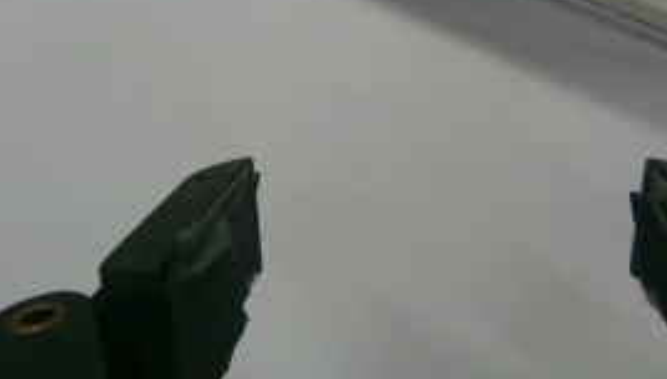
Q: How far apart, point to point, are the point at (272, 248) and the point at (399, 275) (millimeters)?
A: 47 millimeters
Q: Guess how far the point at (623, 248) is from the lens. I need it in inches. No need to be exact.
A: 7 inches
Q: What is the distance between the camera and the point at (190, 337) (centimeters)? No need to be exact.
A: 7 centimeters
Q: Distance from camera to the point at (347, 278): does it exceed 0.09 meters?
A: Yes
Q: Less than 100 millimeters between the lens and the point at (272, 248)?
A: No
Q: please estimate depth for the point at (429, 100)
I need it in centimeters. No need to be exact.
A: 22 centimeters
